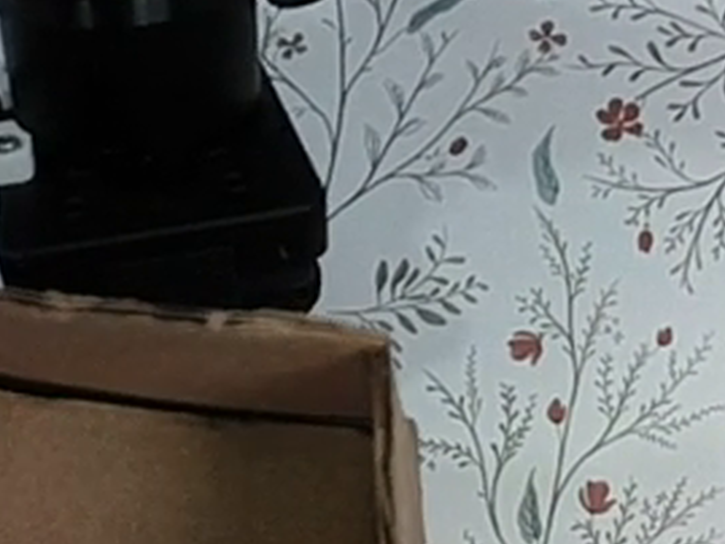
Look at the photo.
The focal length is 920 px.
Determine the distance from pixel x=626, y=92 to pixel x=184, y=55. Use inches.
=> 8.8 inches.
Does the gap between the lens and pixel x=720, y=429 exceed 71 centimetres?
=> No.
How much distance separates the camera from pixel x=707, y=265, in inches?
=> 12.5 inches.
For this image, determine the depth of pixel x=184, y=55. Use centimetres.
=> 17.2 centimetres.
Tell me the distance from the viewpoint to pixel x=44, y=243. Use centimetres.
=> 16.6 centimetres.
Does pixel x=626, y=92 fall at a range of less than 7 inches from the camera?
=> No.
